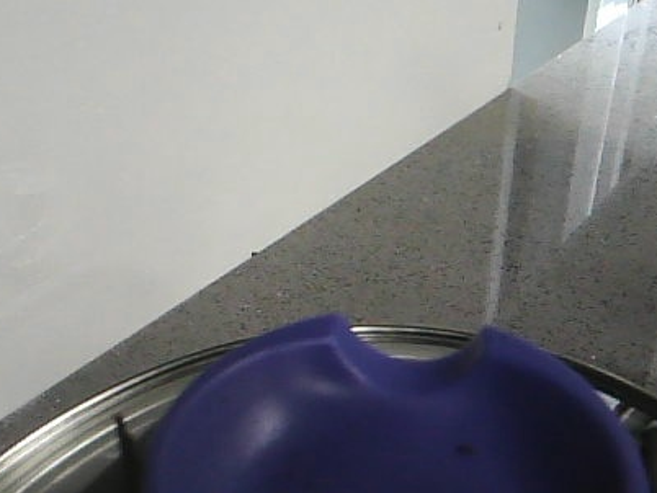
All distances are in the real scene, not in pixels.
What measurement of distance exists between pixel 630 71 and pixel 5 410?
64.6cm

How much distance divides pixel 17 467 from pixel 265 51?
0.306m

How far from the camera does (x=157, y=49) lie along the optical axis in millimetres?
394

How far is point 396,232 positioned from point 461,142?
0.149m

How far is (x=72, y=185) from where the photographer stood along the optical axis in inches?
14.97

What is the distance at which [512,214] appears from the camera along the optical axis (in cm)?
54.9

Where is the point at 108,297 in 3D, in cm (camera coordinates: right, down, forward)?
(-11.2, 2.6, 42.4)

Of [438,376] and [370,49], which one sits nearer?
[438,376]

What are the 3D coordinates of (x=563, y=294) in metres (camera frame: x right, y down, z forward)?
(0.140, 0.029, 0.471)

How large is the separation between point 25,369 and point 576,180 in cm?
39.7

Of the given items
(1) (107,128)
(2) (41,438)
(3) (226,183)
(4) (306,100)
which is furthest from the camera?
(4) (306,100)

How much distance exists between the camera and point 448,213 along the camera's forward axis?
0.551 meters

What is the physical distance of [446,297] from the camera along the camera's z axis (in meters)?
0.469

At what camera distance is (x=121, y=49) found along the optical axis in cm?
37.7

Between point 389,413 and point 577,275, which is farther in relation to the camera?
point 577,275

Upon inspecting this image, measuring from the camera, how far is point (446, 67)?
637 mm

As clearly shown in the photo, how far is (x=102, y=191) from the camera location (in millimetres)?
395

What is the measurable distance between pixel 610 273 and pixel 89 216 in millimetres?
305

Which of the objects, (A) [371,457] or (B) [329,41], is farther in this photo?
(B) [329,41]

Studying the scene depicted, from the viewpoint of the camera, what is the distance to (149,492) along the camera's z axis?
0.296 ft

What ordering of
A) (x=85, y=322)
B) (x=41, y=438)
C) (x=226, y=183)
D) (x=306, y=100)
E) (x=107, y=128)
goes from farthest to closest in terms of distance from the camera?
(x=306, y=100) → (x=226, y=183) → (x=85, y=322) → (x=107, y=128) → (x=41, y=438)

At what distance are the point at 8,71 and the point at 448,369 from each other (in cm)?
28.5

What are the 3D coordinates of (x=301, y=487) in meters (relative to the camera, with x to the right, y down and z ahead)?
(-0.003, 0.029, 0.098)
